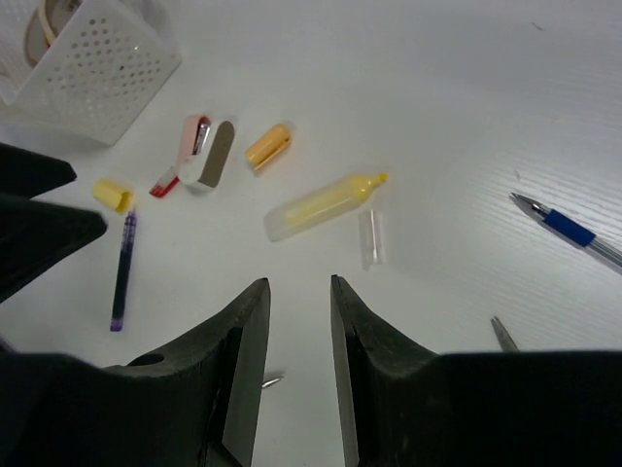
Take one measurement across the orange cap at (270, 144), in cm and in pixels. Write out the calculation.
Actual size ≈ 4.0 cm
Opposite edges: (250, 162), (288, 130)
Size in pixels = sqrt((288 - 250)^2 + (162 - 130)^2) = 50 px
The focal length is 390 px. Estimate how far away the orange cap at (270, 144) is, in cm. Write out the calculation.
Distance = focal length * actual size / size in pixels = 390 * 4.0 / 50 = 31.2 cm
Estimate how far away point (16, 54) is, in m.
0.390
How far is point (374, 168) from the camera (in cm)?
29.6
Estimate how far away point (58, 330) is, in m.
0.392
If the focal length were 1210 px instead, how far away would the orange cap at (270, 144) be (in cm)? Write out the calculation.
Distance = focal length * actual size / size in pixels = 1210 * 4.0 / 50 = 96.8 cm
